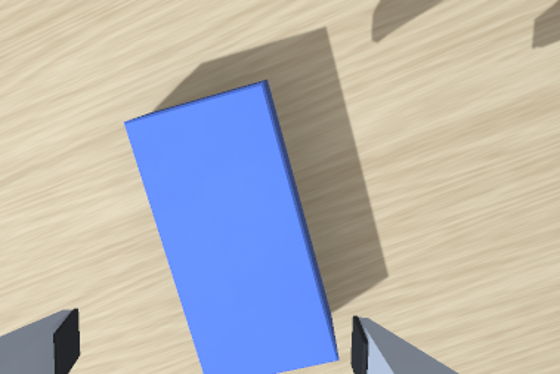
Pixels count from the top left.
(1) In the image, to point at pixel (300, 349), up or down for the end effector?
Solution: Down, in the image.
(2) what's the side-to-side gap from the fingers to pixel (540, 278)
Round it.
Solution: 16 centimeters right.
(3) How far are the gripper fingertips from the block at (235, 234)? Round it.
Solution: 11 centimeters from the fingertips.
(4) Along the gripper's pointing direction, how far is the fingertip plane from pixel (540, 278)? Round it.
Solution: About 15 centimeters.
